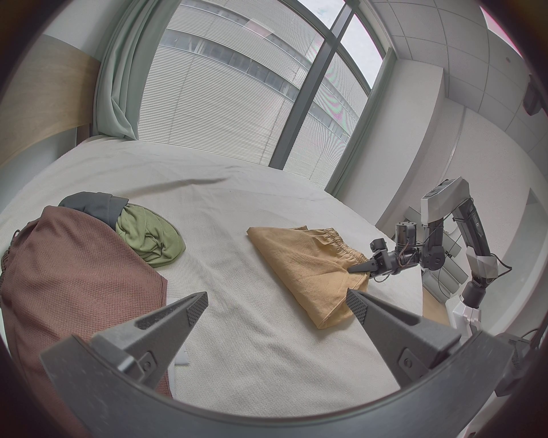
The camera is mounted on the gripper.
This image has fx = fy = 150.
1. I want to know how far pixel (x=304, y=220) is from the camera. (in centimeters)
about 56.3 cm
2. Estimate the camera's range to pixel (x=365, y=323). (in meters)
about 0.066 m
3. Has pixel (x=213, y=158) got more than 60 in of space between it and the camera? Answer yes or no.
no
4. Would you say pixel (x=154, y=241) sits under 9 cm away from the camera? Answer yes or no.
no
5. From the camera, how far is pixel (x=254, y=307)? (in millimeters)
about 210 mm
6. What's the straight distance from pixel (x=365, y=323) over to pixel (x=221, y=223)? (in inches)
about 13.3 in
